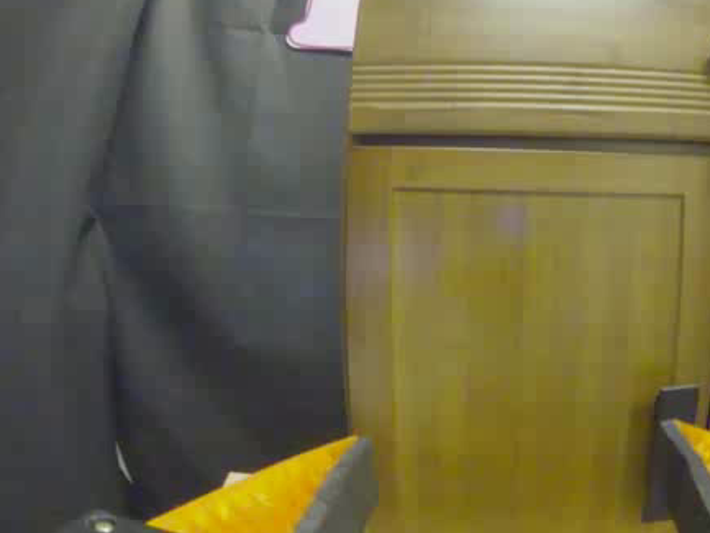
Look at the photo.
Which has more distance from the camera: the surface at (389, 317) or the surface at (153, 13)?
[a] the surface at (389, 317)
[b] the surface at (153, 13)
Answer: b
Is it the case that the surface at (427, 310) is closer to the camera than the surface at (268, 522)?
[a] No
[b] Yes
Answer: a
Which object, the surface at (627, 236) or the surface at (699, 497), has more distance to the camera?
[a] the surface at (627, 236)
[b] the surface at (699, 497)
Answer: a
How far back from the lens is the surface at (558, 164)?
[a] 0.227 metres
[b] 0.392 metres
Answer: a
